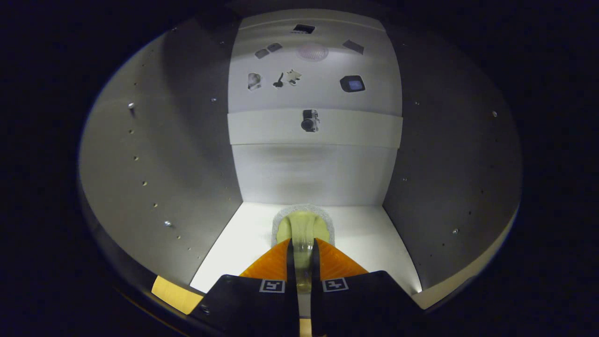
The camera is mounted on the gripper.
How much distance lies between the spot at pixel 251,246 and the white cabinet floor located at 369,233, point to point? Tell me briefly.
Around 224 millimetres.
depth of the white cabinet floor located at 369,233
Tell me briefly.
Estimated at 260 millimetres.
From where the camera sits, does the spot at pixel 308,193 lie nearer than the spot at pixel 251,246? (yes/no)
No
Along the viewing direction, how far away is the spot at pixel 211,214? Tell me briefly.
Roughly 230 millimetres from the viewpoint.
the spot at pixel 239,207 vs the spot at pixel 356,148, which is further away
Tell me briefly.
It would be the spot at pixel 239,207.
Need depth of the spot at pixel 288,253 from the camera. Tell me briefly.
About 108 millimetres.
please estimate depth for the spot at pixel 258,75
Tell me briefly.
Its depth is about 233 millimetres.
